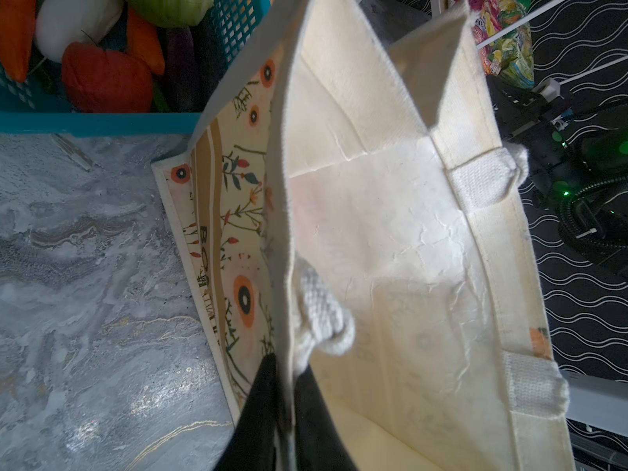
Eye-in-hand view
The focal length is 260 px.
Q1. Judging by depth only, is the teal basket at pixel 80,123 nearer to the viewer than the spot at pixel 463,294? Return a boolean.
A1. true

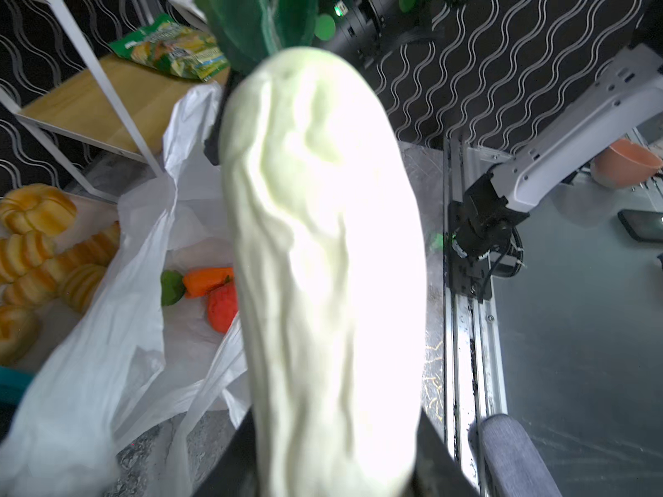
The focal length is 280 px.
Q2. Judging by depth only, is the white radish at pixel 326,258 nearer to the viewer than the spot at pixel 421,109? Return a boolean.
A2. true

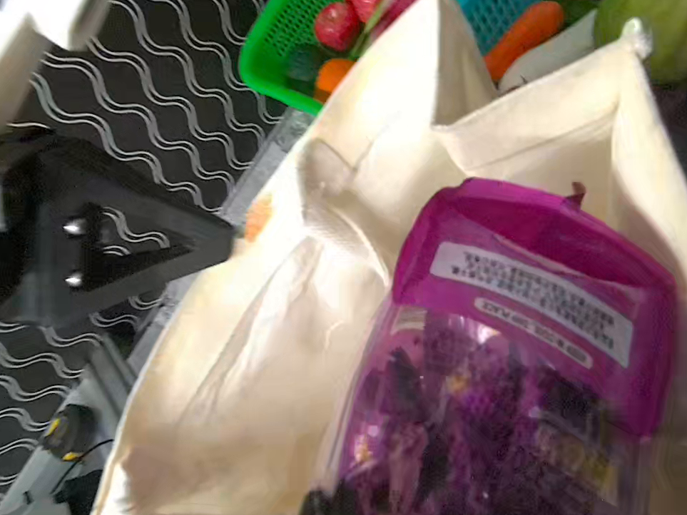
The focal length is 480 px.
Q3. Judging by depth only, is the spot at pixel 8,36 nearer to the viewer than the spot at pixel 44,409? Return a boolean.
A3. true

